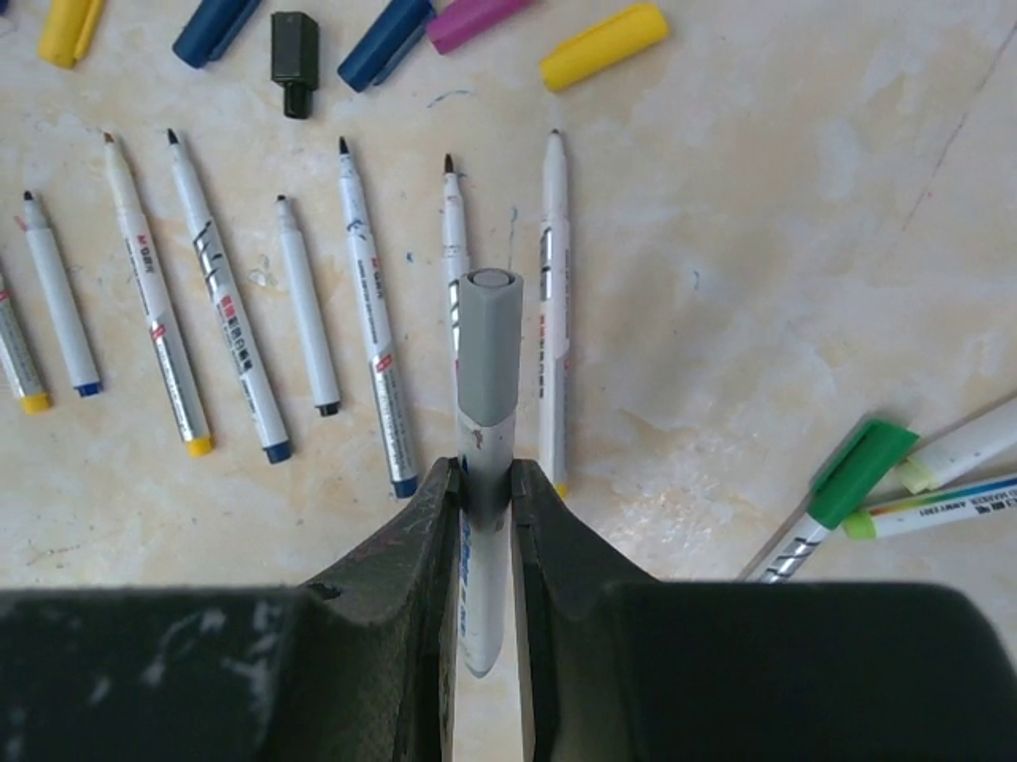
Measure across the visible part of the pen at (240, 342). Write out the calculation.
Physical size ≈ 13.4 cm
Edge pixels: (168, 134), (282, 461)
Size in pixels = √((282 − 168)² + (461 − 134)²) = 346 px
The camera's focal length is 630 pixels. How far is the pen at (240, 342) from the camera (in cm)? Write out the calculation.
Distance from the camera = focal length × physical size ÷ size in pixels = 630 × 13.4 ÷ 346 = 24.4 cm
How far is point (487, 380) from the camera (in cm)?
12.3
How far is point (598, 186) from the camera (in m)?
0.216
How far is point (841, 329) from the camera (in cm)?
20.8
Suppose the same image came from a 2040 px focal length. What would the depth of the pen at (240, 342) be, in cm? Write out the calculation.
Distance from the camera = focal length × physical size ÷ size in pixels = 2040 × 13.4 ÷ 346 = 79.0 cm
